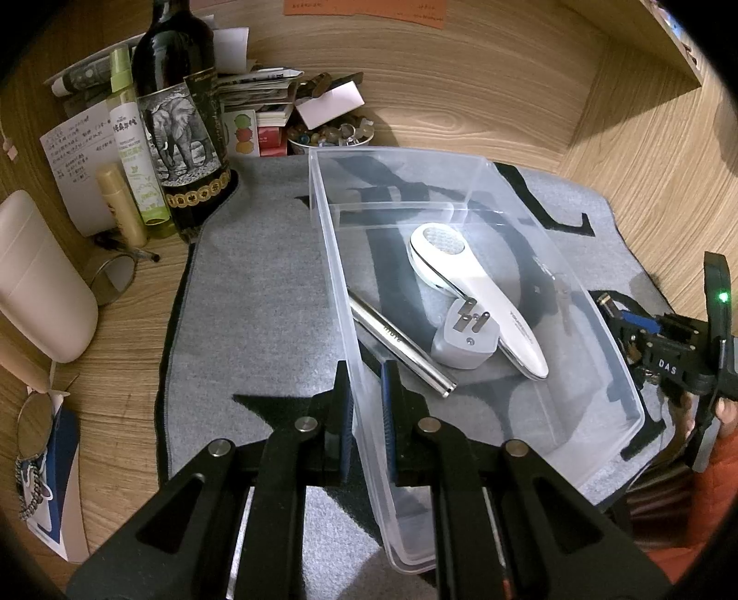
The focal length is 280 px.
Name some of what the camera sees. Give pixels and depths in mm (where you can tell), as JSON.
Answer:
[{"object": "grey mat", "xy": [258, 295], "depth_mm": 203}, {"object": "clear bin", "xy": [466, 175]}, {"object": "grey plug", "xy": [463, 336], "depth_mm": 167}, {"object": "elephant label", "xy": [180, 120], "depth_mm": 142}, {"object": "wooden desk", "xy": [461, 83], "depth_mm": 315}, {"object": "green spray bottle", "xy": [134, 138]}]

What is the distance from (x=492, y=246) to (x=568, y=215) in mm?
219

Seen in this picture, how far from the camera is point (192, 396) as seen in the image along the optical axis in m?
0.153

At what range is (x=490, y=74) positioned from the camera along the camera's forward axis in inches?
11.83

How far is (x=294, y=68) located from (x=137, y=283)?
31.7cm

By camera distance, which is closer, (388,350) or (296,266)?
(388,350)

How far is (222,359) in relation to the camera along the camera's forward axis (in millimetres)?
171

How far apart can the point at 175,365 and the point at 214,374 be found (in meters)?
0.034

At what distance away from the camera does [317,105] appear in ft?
0.855

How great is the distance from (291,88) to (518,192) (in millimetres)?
325

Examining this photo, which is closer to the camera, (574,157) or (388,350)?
(388,350)

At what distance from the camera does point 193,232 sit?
0.733ft

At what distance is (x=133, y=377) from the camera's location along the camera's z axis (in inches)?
6.27

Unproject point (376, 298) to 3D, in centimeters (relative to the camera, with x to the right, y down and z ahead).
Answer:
(0.5, 0.0, 21.3)

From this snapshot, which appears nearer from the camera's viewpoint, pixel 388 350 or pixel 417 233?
pixel 388 350

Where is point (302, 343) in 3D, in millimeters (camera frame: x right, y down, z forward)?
(-45, 31, 186)

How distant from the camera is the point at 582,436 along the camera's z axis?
0.159m

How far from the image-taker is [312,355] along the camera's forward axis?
182mm
